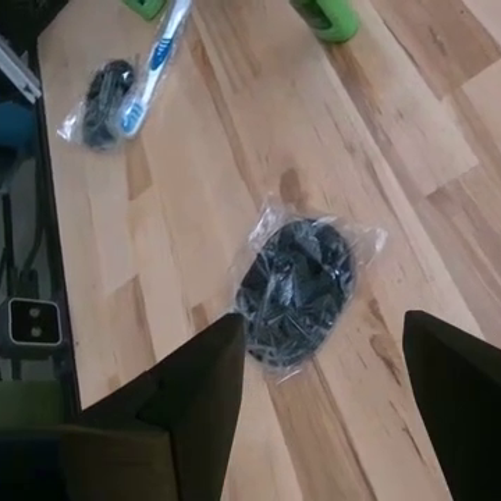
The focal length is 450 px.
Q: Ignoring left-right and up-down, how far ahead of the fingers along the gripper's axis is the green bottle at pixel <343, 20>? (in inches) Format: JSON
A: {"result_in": 9.5}
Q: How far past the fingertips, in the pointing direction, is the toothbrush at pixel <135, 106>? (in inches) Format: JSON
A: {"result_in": 13.4}
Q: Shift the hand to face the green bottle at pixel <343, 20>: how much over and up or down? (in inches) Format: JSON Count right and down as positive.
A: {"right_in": 1.0, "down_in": -3.7}
